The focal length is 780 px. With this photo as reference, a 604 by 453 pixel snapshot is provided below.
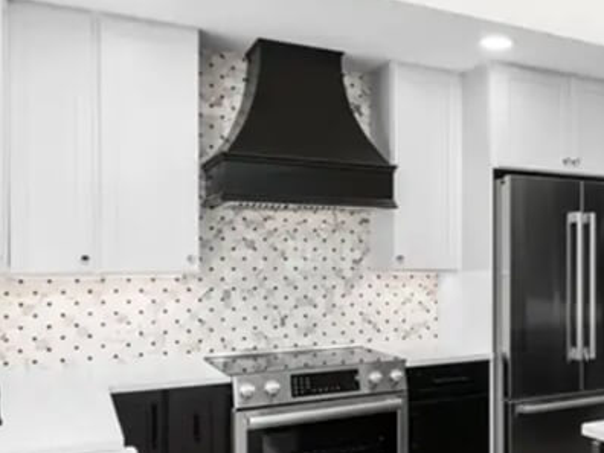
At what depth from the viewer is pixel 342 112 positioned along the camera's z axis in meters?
3.67

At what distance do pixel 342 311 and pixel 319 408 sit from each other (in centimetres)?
80

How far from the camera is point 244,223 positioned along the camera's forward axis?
3.89 m

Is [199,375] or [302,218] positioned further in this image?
[302,218]

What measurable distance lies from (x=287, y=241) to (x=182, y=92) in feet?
2.74

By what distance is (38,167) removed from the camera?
342cm

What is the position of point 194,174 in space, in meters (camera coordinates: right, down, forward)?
(-0.40, -0.21, 3.57)

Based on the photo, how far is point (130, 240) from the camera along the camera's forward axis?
3.50 metres

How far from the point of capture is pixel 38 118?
3414 mm

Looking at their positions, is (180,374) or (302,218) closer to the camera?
(180,374)

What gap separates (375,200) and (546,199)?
830 mm

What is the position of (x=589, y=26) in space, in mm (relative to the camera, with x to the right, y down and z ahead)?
(1317, -942, 3471)

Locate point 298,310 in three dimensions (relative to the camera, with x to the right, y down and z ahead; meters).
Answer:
(0.01, 0.41, 3.97)

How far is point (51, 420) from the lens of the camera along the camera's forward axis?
2436 mm

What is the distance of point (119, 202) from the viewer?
11.5 feet

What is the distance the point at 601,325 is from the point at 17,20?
2777 mm

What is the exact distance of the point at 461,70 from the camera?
392cm

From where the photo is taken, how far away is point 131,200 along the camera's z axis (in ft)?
11.5

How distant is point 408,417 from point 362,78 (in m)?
1.74

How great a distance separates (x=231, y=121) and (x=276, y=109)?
380mm
